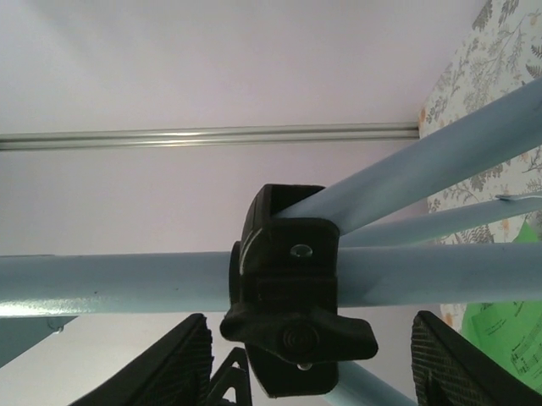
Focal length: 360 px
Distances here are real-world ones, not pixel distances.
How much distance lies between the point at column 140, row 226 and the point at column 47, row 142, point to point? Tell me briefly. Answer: They're about 293 millimetres apart.
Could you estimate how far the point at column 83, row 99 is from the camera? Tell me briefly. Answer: Somewhere near 711 millimetres.
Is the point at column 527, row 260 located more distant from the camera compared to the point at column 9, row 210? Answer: no
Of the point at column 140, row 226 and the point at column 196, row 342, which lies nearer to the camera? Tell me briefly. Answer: Going with the point at column 196, row 342.
